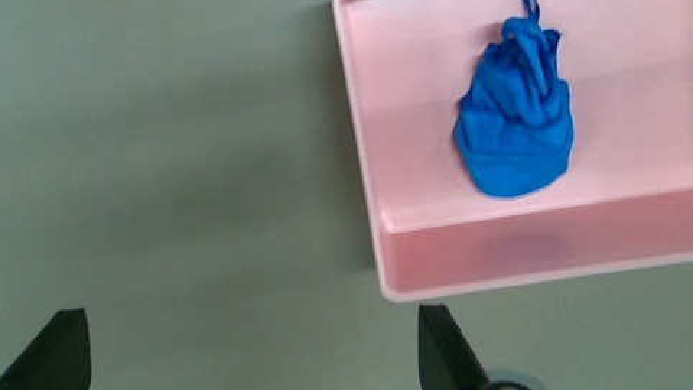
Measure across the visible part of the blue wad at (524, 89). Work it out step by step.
Actual size ≈ 8.6 cm
Edge pixels: (462, 97), (568, 85)
Size in pixels = sqrt((568 - 462)^2 + (97 - 85)^2) = 107 px
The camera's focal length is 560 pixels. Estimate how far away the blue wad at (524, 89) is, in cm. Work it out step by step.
Distance from the camera = focal length * actual size / size in pixels = 560 * 8.6 / 107 = 45.0 cm
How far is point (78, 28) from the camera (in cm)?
49.2
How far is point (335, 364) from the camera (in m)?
0.548
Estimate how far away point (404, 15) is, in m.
0.473
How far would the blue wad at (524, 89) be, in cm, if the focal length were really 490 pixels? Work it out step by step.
Distance from the camera = focal length * actual size / size in pixels = 490 * 8.6 / 107 = 39.4 cm
